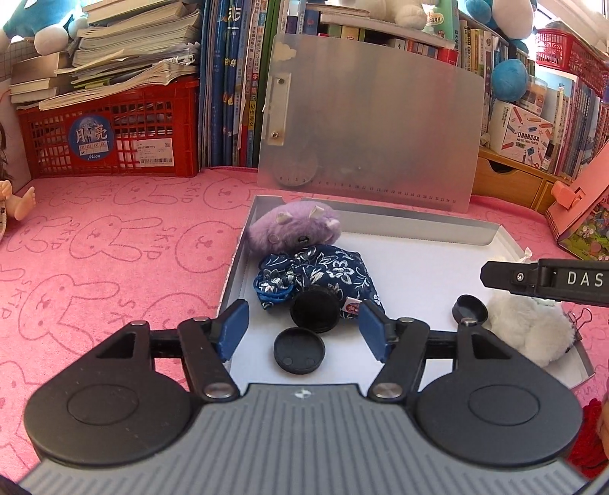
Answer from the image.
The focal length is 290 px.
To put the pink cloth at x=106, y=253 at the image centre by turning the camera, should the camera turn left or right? Left.
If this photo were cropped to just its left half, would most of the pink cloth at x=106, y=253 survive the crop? Yes.
